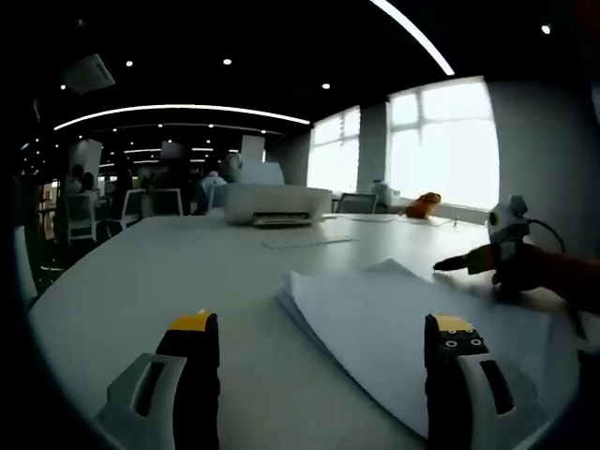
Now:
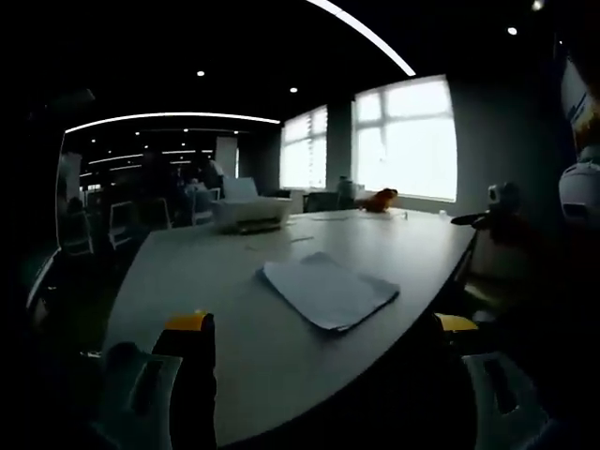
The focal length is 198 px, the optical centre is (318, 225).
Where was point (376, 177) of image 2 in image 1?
[412, 182]
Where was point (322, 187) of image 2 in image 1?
[353, 191]
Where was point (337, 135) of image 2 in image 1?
[370, 136]
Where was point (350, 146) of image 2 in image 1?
[384, 149]
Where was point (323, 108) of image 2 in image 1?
[356, 109]
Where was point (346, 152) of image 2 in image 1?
[380, 155]
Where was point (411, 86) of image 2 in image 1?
[449, 87]
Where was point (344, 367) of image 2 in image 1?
out of view
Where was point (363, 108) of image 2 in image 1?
[398, 109]
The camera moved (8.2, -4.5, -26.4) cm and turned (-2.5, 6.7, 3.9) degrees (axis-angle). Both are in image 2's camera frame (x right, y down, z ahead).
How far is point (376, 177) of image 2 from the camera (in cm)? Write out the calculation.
Same point in image 1: (412, 182)
Lens distortion: too large to triangulate
Depth by eye ≈ 288.4 cm
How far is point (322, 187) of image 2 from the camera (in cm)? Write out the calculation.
Same point in image 1: (353, 191)
Lens distortion: small
Without the rotation = (353, 191) rotated by (2.5, -6.7, -3.9) degrees = (327, 181)
Shift in y = 181 - 187 = -6 px, too small to triangulate
Depth by eye ≈ 380.2 cm
